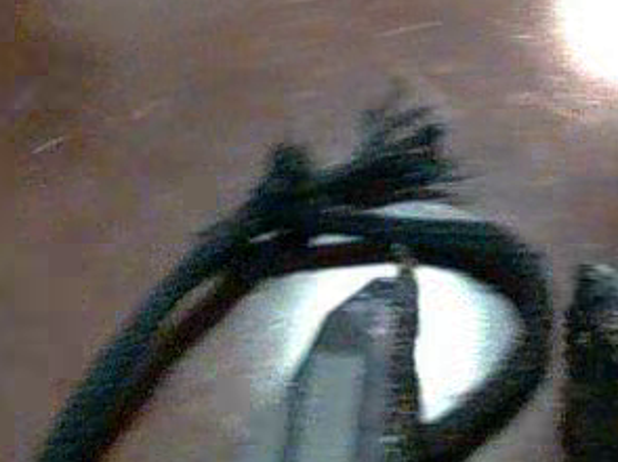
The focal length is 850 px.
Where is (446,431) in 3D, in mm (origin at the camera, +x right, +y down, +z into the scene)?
(17, 25, 105)

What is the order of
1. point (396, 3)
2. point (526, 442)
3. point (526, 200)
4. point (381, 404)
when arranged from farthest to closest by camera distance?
point (396, 3) > point (526, 200) > point (526, 442) > point (381, 404)

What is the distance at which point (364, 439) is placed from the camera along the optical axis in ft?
0.255

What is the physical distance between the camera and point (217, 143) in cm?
14.3

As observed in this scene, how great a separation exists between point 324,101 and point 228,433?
61 mm

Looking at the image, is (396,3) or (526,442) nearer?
(526,442)

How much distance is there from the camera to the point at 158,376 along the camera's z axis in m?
0.120

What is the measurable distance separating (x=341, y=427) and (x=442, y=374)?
32 mm

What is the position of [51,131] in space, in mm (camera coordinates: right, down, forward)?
(-43, -17, 151)

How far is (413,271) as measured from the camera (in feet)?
0.375

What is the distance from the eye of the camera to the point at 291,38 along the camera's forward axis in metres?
0.164

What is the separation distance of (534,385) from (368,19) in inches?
3.46

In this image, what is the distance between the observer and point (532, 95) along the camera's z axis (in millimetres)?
146

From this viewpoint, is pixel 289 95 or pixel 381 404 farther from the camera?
pixel 289 95

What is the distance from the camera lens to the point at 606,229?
12.7 cm

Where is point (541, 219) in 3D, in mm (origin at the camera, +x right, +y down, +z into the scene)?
(36, -2, 130)

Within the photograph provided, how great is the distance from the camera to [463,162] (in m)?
0.137

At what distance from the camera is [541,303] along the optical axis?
10.9 cm

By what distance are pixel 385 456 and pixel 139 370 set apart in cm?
5.3

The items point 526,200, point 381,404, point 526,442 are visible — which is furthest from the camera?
point 526,200

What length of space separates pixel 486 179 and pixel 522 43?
3.7cm

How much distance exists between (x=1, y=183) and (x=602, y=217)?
95mm

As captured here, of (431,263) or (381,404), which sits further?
(431,263)
